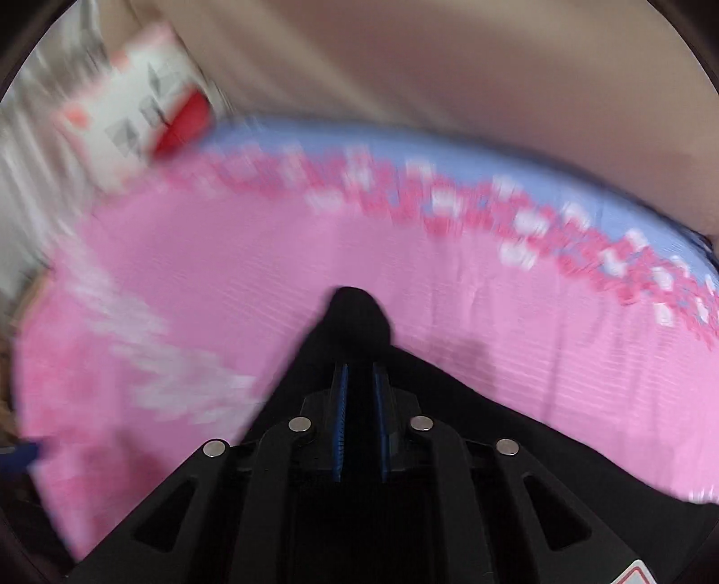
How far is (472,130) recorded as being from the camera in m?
0.246

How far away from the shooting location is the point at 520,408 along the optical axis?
109 mm

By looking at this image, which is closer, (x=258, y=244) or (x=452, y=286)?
(x=452, y=286)

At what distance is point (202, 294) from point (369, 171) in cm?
16.8

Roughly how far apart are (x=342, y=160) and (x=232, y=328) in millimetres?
190

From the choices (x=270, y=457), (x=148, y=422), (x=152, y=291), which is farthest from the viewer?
(x=152, y=291)

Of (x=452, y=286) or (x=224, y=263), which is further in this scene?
(x=224, y=263)

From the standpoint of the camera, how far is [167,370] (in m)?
0.132

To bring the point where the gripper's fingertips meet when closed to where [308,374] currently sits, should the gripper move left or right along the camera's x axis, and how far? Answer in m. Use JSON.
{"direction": "left", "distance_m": 0.026}

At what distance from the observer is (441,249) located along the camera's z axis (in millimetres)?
166

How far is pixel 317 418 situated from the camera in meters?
0.084

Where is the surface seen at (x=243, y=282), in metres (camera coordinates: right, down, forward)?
(-0.076, -0.013, 0.165)

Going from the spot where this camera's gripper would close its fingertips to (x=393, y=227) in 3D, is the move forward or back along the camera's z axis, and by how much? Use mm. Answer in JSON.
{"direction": "forward", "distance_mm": 51}

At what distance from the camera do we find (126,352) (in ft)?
0.461

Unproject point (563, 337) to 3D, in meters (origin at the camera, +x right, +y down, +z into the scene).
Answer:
(0.111, 0.019, 0.125)

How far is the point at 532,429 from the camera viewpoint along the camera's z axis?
0.102 meters

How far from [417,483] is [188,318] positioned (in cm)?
15.9

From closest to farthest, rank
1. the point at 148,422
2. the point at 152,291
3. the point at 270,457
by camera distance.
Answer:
1. the point at 270,457
2. the point at 148,422
3. the point at 152,291

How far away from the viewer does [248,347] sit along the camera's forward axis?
0.138 metres

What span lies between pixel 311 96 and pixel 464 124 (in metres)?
0.218

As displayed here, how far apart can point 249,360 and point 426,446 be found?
0.327 ft

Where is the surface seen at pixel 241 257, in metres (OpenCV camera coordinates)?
(-0.085, -0.031, 0.179)

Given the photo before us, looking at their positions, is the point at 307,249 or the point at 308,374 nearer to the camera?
the point at 308,374

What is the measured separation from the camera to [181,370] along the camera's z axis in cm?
13.2

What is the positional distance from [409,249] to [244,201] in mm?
158

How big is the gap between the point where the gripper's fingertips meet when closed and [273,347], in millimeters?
49

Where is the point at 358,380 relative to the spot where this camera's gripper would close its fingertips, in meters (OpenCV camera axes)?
(-0.003, -0.001, -0.007)
